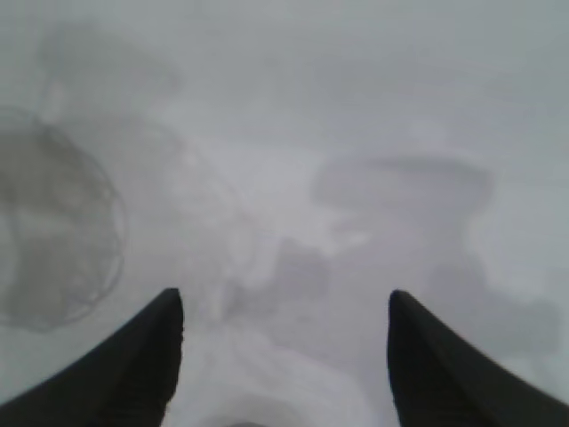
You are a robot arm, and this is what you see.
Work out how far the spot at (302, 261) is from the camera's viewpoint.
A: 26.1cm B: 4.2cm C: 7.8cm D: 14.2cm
A
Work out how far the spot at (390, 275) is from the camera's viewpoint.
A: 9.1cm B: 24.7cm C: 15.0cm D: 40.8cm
B
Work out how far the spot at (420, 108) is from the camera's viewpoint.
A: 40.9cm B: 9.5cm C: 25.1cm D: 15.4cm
C
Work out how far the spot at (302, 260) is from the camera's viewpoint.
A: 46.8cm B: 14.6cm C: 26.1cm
C
